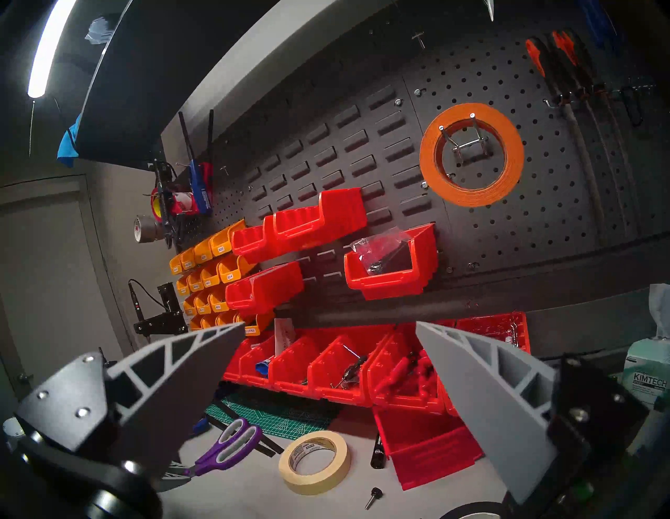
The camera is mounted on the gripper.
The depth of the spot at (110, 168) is 156.8cm.
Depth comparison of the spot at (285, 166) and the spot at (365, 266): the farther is the spot at (285, 166).
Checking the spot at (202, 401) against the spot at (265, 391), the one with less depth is the spot at (202, 401).
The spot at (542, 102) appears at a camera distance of 30.0cm.
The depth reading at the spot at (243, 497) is 33.5cm.
